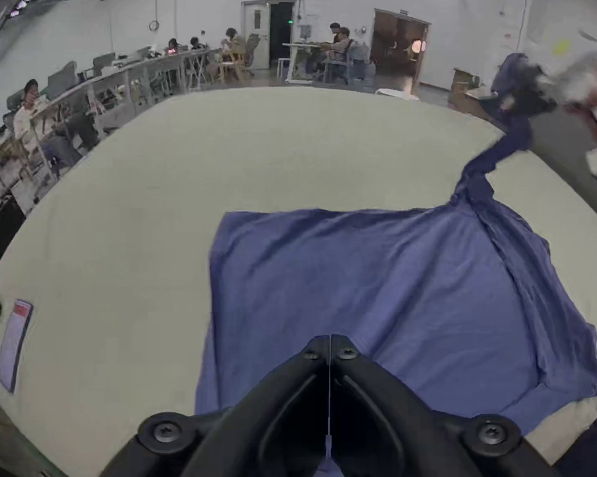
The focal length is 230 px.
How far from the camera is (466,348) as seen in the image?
0.196 meters

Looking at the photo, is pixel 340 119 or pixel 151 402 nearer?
pixel 151 402

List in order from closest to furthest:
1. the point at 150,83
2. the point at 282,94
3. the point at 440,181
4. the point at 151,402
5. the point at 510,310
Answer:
the point at 151,402 → the point at 510,310 → the point at 440,181 → the point at 282,94 → the point at 150,83

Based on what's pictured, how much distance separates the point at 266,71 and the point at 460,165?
20.155 ft

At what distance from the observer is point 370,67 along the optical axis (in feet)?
14.892

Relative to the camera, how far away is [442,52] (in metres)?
4.587

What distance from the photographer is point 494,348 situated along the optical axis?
0.189 metres

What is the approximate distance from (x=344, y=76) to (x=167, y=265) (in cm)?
477.3

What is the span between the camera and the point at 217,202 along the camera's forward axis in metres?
0.368

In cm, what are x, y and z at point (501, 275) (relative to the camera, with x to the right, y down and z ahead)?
(29.7, 5.8, 25.5)

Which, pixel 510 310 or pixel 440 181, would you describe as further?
pixel 440 181

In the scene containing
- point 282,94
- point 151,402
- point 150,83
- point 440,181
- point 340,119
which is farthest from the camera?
point 150,83

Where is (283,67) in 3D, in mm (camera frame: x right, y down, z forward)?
(-408, -3438, 3919)

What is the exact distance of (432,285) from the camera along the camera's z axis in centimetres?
25.3

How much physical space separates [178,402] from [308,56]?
5.238 m

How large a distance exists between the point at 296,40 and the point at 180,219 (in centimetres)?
689.9

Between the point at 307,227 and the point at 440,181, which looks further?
the point at 440,181

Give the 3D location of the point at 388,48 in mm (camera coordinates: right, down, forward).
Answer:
(2495, -5706, 5055)

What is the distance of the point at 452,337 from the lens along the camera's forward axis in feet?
0.679

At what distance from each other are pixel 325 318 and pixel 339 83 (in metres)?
4.914

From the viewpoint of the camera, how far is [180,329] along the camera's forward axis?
8.76 inches

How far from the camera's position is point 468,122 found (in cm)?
89.7

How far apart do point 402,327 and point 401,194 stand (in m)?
0.257
